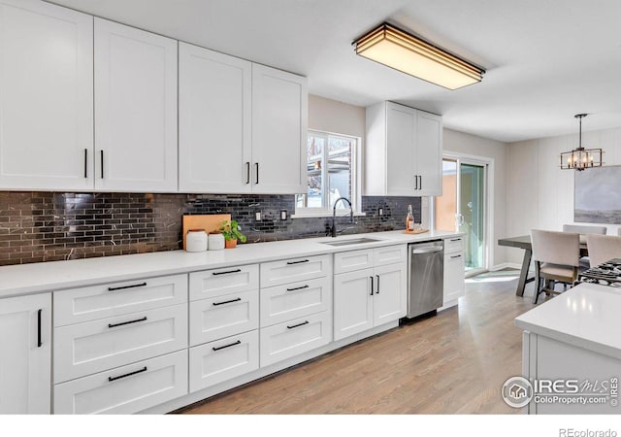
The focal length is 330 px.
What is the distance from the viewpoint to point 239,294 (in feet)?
7.07

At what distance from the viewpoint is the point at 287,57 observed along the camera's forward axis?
2.50 meters

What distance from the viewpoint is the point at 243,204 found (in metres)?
2.90

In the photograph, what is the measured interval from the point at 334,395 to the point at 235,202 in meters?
1.67

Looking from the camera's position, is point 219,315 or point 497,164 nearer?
point 219,315

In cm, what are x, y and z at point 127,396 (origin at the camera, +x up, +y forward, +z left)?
(-96, 179, 99)

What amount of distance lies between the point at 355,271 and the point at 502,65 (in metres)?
2.02

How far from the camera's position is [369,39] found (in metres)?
2.12

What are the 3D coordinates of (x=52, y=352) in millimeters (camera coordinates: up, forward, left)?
(-639, 1590, 1234)

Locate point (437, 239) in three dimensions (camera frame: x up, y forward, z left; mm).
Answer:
(-223, 3549, -1354)

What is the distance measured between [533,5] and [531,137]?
14.5 ft

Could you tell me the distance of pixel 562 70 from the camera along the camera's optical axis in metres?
2.72

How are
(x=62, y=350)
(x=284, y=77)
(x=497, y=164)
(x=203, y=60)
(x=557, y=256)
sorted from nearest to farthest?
(x=62, y=350) < (x=203, y=60) < (x=284, y=77) < (x=557, y=256) < (x=497, y=164)

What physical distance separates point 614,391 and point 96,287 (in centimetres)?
208

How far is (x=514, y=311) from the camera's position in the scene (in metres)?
3.73

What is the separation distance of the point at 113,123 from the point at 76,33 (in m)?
0.51

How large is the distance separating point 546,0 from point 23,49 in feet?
9.13

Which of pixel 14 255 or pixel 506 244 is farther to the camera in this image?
pixel 506 244

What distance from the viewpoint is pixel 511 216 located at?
6031mm

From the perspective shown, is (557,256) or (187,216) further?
(557,256)

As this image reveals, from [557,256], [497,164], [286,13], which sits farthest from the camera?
[497,164]

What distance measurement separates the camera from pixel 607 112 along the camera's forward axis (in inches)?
156

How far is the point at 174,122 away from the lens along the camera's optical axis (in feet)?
7.25
